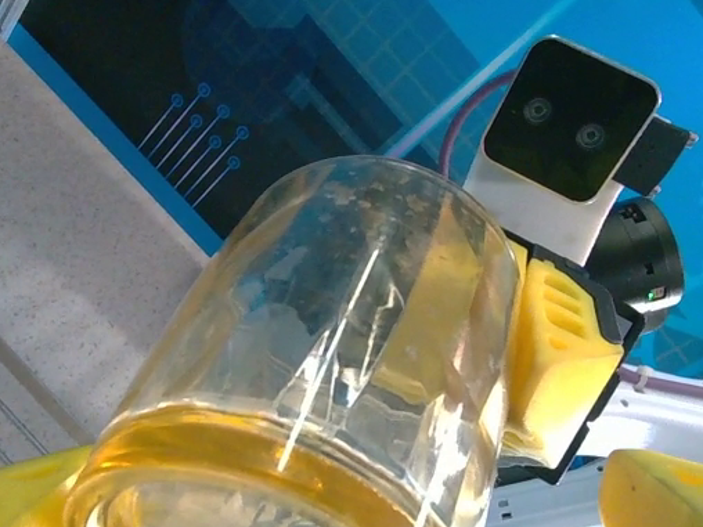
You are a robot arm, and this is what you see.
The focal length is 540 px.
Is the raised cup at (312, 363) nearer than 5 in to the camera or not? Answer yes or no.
yes
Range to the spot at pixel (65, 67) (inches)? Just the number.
29.7
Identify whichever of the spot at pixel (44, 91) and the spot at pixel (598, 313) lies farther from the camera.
spot at pixel (44, 91)
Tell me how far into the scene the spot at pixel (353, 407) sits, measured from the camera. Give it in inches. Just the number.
2.9
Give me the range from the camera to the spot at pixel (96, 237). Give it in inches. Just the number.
23.4
